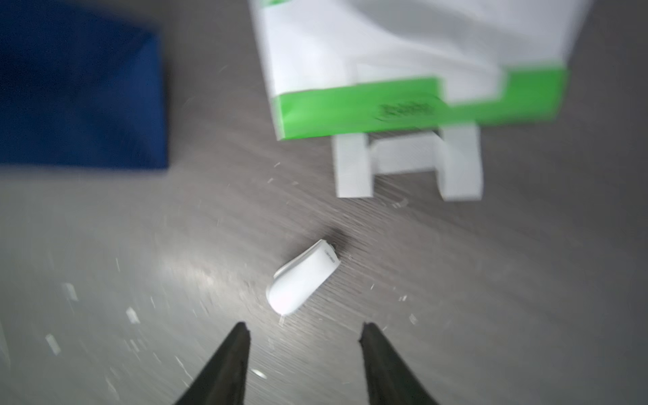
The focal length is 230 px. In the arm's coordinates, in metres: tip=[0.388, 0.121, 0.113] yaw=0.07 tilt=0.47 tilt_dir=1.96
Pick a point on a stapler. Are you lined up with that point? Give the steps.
Stapler: pixel (303, 277)
Where the gripper would land: (329, 277)
Gap right in the picture: about -0.018 m
Gap up in the picture: about 0.000 m
Picture right, in the arm's axes = (cos(yaw), sin(yaw)) = (cos(0.07), sin(0.07)) = (0.998, 0.070)
Picture up, in the arm's axes = (-sin(yaw), cos(yaw)) = (-0.070, 0.998)
Move = gap right * picture right + gap up * picture up = -0.018 * (0.998, 0.070) + 0.000 * (-0.070, 0.998) = (-0.018, -0.001) m
New position = tip + move = (0.388, 0.121) + (-0.018, -0.001) = (0.370, 0.120) m
Length of the move = sqrt((-0.018)^2 + (-0.001)^2) = 0.018 m
Lined up (within 0.02 m)? 0.018 < 0.02, so yes
